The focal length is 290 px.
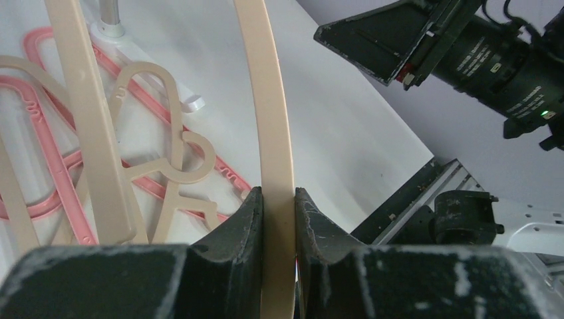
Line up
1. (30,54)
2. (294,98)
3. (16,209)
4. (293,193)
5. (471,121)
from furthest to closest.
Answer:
(471,121)
(294,98)
(30,54)
(16,209)
(293,193)

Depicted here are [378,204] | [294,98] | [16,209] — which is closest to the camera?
[16,209]

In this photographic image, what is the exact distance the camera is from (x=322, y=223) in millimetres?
96

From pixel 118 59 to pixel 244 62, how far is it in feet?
0.736

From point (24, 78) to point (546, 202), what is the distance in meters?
0.935

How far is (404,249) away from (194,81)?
0.513 meters

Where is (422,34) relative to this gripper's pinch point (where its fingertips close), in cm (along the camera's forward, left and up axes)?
(7.1, -11.0, 11.6)

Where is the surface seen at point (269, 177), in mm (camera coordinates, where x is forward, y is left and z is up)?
(129, 6, -7)

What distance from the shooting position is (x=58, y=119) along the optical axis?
37.1 centimetres

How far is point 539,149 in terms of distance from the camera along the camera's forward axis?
1.851ft

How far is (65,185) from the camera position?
1.079 ft

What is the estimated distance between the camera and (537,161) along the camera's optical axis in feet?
1.881

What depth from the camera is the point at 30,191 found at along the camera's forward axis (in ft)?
1.043

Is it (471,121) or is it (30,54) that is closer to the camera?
(30,54)

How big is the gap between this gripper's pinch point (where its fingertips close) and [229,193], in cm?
27.6

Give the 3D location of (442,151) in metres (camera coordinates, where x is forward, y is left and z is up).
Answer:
(0.695, -0.389, 0.023)

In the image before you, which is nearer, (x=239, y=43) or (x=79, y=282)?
(x=79, y=282)

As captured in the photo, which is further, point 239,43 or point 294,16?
point 294,16

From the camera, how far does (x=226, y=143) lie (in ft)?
1.494

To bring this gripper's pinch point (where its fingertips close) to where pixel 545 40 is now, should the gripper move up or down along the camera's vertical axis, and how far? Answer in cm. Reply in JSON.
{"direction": "up", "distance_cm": 11.0}

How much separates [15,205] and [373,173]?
529mm

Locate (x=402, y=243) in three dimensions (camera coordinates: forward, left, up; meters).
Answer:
(0.472, -0.197, -0.138)

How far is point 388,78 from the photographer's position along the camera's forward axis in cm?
24.5

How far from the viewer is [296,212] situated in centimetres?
11.5

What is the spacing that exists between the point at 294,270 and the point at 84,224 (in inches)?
11.96

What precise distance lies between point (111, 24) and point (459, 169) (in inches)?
29.54

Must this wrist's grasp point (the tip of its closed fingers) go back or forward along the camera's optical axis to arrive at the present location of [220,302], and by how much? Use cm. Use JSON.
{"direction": "back", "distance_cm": 9.9}
